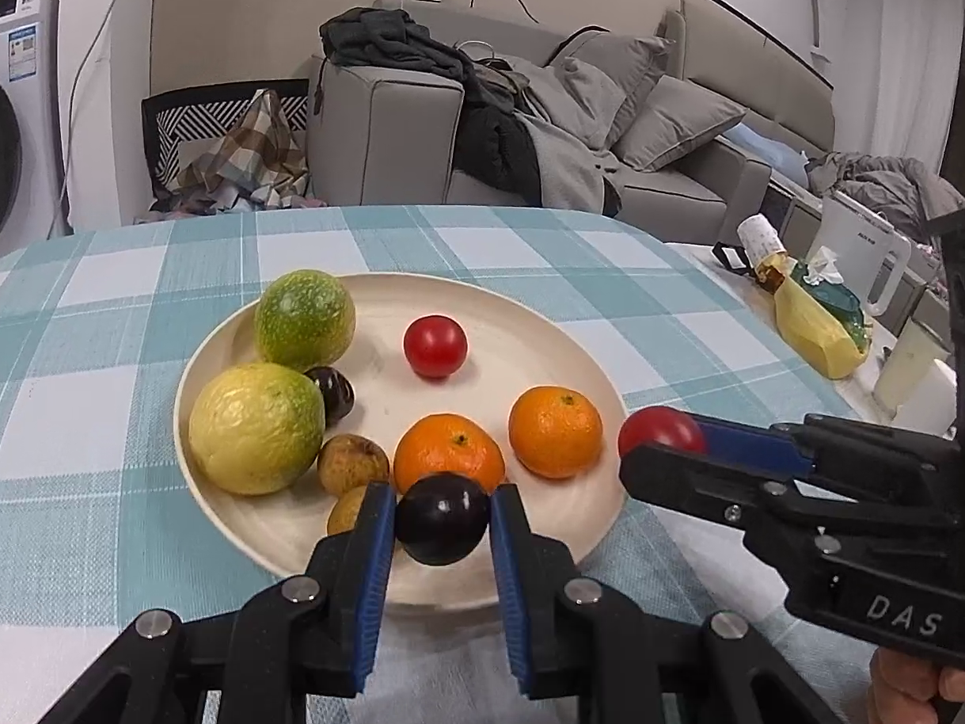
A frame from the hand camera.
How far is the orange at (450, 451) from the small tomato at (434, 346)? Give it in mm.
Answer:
It comes to 73 millimetres.
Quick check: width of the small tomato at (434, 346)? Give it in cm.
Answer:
My estimate is 3.0 centimetres.
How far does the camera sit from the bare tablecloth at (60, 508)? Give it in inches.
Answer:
About 5.7 inches.
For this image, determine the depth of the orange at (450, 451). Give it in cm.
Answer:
Depth: 16.4 centimetres.
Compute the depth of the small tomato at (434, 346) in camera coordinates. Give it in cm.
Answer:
Approximately 22.5 centimetres.
